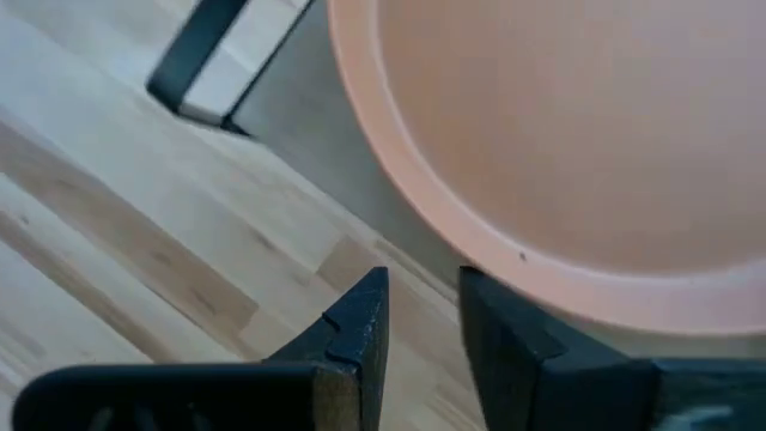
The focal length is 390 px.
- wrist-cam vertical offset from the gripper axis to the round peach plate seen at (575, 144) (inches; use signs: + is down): -1.4
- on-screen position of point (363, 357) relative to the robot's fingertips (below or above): below
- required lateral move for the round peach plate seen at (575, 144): right
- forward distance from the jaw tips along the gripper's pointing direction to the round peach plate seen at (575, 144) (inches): 0.9
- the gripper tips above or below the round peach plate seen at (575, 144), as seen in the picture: below
